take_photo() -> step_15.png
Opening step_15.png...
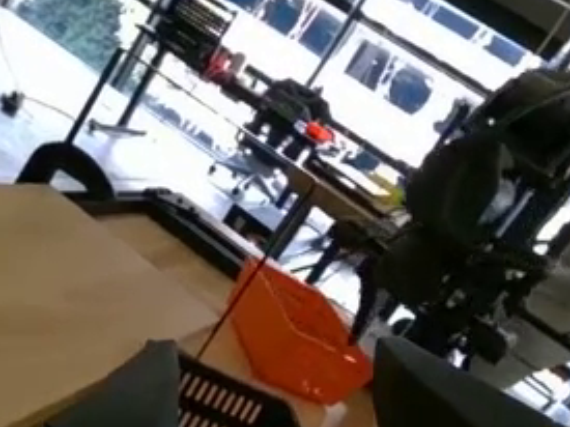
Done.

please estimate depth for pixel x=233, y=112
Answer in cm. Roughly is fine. 379 cm
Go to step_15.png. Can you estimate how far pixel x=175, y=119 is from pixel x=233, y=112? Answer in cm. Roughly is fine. 34 cm
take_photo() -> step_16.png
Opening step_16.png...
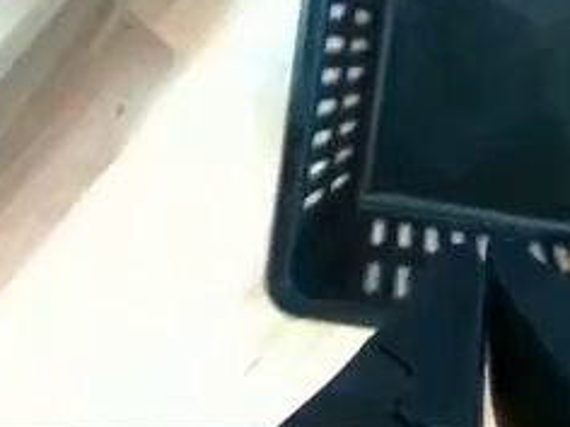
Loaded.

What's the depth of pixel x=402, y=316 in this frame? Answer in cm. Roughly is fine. 8 cm
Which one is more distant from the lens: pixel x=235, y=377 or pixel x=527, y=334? pixel x=235, y=377
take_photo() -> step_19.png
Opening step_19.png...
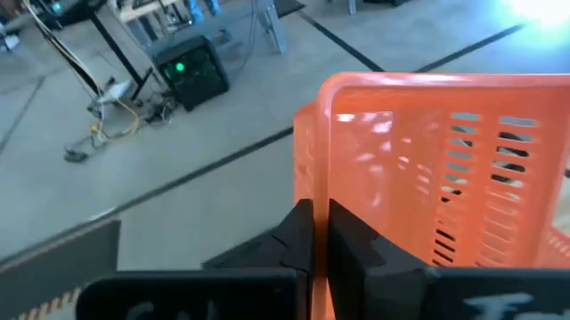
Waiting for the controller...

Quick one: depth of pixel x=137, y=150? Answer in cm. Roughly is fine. 248 cm
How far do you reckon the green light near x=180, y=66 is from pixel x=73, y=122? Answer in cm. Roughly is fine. 161 cm
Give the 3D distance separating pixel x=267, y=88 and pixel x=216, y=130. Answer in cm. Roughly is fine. 61 cm
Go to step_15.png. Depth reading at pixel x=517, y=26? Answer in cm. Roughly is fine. 380 cm
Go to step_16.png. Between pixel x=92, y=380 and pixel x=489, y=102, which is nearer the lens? pixel x=489, y=102
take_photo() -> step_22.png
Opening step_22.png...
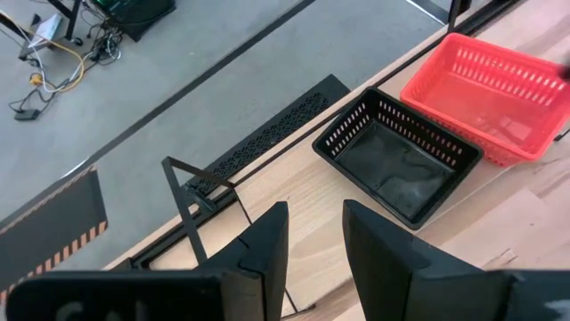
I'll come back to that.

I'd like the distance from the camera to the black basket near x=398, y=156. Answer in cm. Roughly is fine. 39 cm
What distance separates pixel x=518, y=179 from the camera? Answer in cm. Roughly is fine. 37 cm
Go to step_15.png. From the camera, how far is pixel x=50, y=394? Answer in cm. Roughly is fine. 32 cm
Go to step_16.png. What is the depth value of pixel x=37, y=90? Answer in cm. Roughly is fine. 22 cm
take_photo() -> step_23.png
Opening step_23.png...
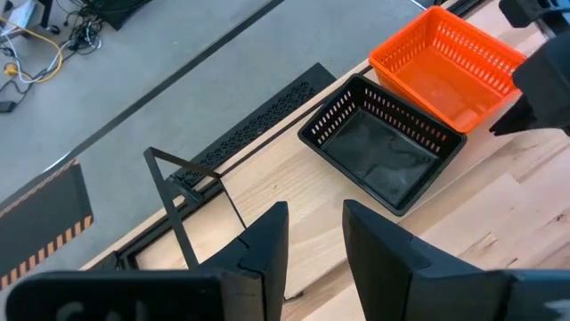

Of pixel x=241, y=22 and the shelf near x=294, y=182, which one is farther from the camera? pixel x=241, y=22
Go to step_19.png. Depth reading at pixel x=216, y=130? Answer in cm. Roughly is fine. 238 cm
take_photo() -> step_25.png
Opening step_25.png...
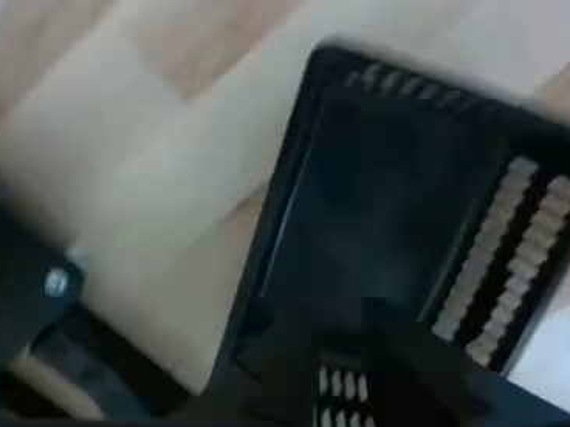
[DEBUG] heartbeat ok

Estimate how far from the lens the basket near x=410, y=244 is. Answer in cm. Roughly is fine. 23 cm
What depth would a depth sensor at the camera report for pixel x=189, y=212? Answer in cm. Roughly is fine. 22 cm
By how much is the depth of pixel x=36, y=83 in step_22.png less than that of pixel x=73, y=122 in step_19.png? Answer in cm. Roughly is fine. 57 cm
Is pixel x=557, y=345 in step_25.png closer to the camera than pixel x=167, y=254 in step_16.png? no
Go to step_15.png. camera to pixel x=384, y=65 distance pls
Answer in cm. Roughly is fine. 380 cm
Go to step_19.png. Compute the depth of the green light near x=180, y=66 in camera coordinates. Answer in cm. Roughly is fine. 249 cm
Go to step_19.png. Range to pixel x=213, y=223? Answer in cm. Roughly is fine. 175 cm
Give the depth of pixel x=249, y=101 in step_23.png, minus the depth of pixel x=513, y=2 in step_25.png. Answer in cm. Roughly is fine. 142 cm
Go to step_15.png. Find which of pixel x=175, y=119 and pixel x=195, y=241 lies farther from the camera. pixel x=175, y=119
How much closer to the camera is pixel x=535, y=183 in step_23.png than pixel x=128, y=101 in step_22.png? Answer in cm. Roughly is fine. 172 cm
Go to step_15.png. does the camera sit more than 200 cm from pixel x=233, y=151 yes
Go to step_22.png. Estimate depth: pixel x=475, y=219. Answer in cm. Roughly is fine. 37 cm
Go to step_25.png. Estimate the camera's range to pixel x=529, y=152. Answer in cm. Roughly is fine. 20 cm
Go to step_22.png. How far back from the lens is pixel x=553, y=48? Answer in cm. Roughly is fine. 42 cm
